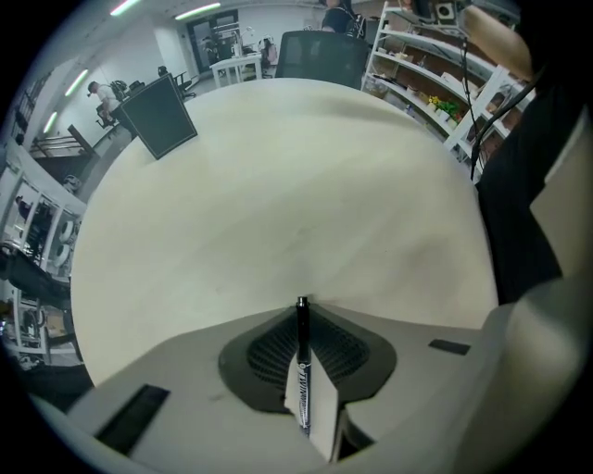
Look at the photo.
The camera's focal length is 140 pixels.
The image puts the spot at pixel column 316, row 117 at a depth of 21.6 cm.
The spot at pixel column 242, row 124 lies at roughly 20.3 cm from the camera.
The spot at pixel column 281, row 135 has a depth from the camera of 19.2 cm.
The 3D distance between the spot at pixel column 316, row 117 and the spot at pixel column 281, row 135 comes to 9.2 cm.
Between the spot at pixel column 288, row 222 and the spot at pixel column 236, row 122, the more distant from the lens is the spot at pixel column 236, row 122.
The spot at pixel column 239, row 111 lies at roughly 22.0 cm from the camera.
The spot at pixel column 247, row 127 sits 19.9 cm from the camera.
